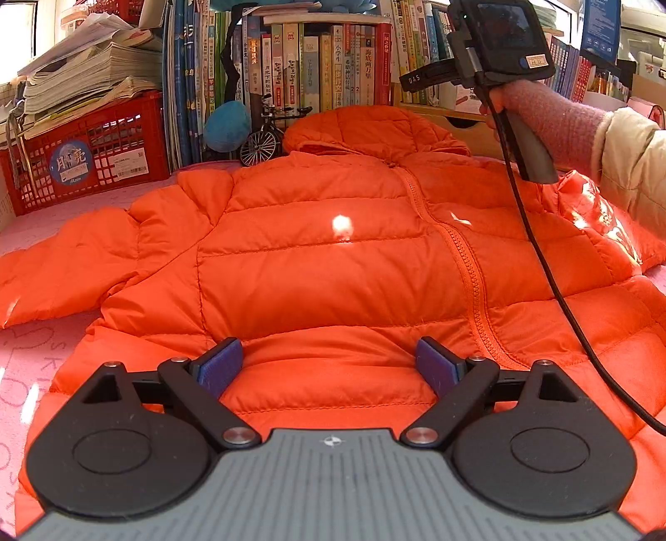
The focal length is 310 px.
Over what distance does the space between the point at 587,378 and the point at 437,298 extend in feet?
0.316

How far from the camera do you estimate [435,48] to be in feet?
1.433

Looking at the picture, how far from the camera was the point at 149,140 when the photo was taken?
0.373 m

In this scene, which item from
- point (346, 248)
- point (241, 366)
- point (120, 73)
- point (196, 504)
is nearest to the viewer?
point (196, 504)

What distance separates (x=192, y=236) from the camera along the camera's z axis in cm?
20.5

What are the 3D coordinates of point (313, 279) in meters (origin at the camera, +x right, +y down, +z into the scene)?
(-0.010, 0.005, 0.168)

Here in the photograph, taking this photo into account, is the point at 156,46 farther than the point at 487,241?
Yes

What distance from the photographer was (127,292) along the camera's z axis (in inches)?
5.88

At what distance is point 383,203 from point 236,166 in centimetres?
28.0

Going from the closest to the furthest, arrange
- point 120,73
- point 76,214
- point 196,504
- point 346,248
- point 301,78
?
1. point 196,504
2. point 346,248
3. point 120,73
4. point 76,214
5. point 301,78

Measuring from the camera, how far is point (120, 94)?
267 millimetres

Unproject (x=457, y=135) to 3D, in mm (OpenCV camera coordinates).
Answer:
(216, -231, 469)

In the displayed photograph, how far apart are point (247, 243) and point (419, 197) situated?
14.0cm

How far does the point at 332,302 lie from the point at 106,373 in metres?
0.111

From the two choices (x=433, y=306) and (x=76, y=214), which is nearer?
(x=433, y=306)

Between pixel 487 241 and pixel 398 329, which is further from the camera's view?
pixel 487 241

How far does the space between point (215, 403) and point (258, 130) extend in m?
0.447

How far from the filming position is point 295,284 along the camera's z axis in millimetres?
165

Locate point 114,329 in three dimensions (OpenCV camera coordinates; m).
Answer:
(-0.117, 0.032, 0.135)

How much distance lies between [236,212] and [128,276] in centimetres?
9.8

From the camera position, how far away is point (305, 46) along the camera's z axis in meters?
0.408

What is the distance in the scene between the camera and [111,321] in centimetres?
14.2

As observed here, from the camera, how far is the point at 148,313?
14.4 cm
